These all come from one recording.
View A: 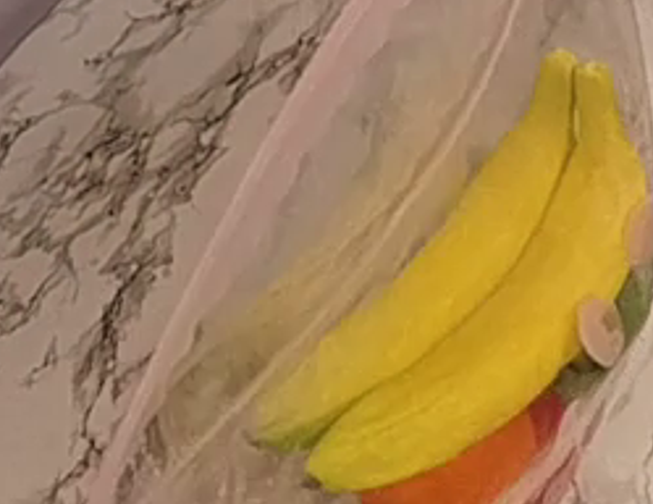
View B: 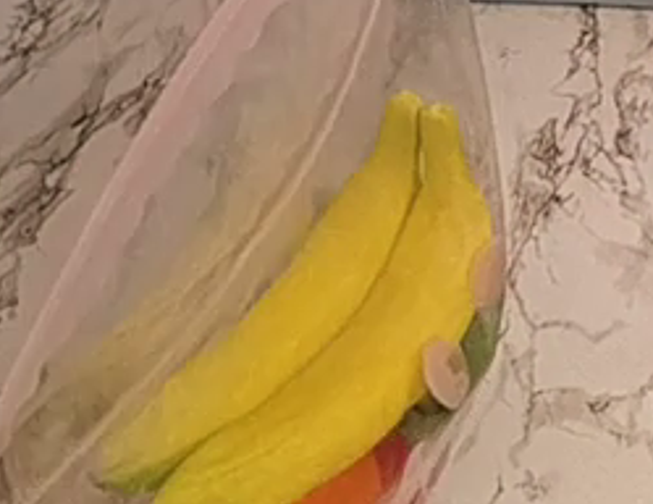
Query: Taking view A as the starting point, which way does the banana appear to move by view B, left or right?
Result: left
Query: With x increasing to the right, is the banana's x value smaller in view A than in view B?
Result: no
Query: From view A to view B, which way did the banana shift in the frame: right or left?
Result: left
